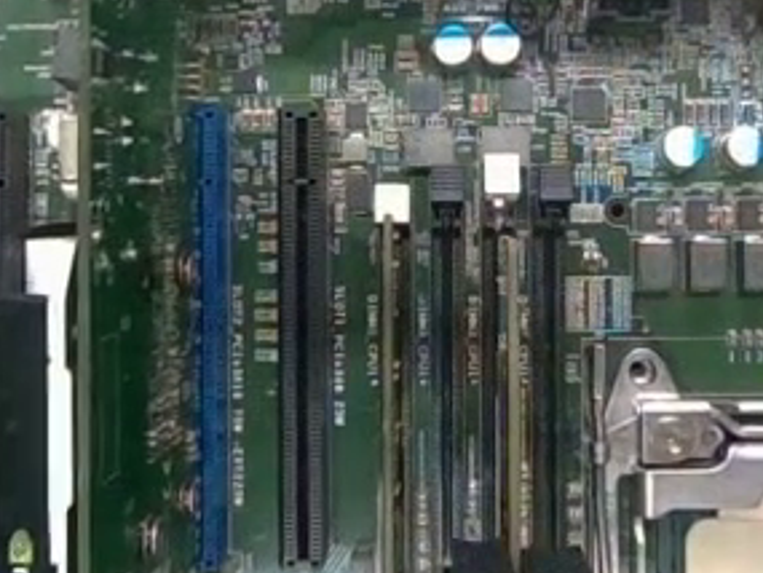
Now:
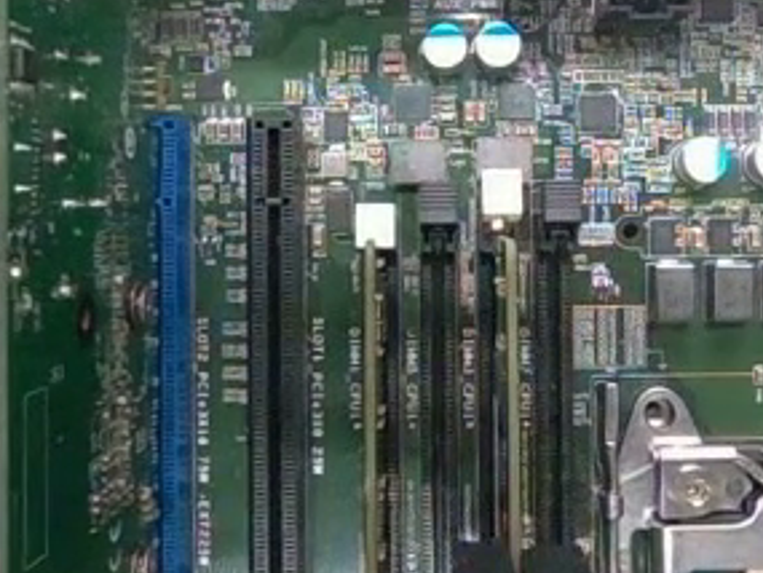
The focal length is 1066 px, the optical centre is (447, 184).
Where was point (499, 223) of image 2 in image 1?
[500, 202]
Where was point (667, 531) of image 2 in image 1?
[649, 475]
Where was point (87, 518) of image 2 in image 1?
[146, 449]
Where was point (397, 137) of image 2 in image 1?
[410, 126]
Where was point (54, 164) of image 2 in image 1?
[123, 146]
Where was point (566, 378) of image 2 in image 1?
[559, 340]
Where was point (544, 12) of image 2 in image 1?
[541, 15]
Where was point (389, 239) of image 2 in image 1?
[404, 216]
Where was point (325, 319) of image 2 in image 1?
[346, 288]
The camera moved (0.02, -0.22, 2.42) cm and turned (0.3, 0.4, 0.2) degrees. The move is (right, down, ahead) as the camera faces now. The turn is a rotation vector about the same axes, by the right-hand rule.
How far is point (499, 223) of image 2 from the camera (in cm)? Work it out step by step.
Same point in image 1: (500, 202)
Lens distortion: small
Without the rotation = (500, 202) rotated by (-0.3, -0.4, -0.2) degrees = (493, 207)
Shift in y = 207 - 223 = -16 px
Pixels from centre = 207 - 184 = 23 px
Depth = (focal length * move down - pixels from centre * move ahead) / shift = (1066 * (-0.22) - 23 * 2.42) / (-16) = (-234.52 - 55.66) / (-16) = -290.18 / (-16) = 18.1 cm
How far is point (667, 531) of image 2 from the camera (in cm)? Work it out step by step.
Same point in image 1: (649, 475)
Lens distortion: small
Without the rotation = (649, 475) rotated by (-0.3, -0.4, -0.2) degrees = (643, 480)
Shift in y = 480 - 531 = -51 px
Pixels from centre = 480 - 184 = 296 px
Depth = (focal length * move down - pixels from centre * move ahead) / shift = (1066 * (-0.22) - 296 * 2.42) / (-51) = (-234.52 - 716.32) / (-51) = -950.84 / (-51) = 18.6 cm
